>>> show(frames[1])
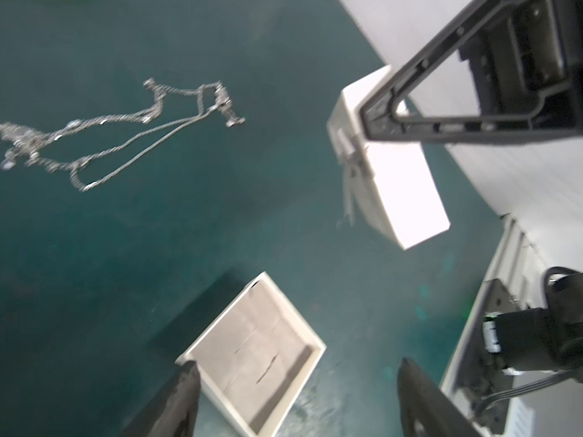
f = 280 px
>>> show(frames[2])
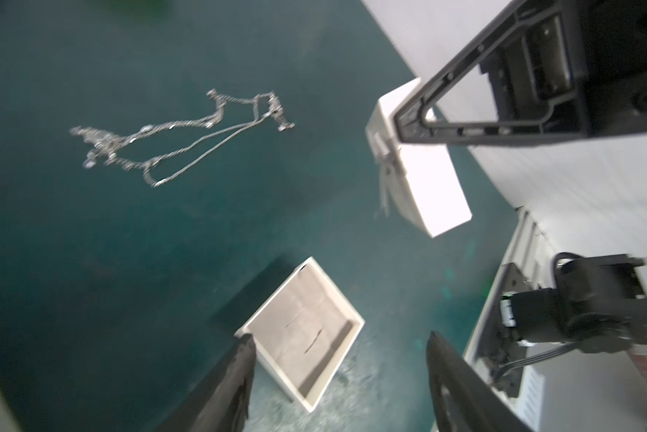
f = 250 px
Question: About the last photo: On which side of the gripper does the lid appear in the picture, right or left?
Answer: Right.

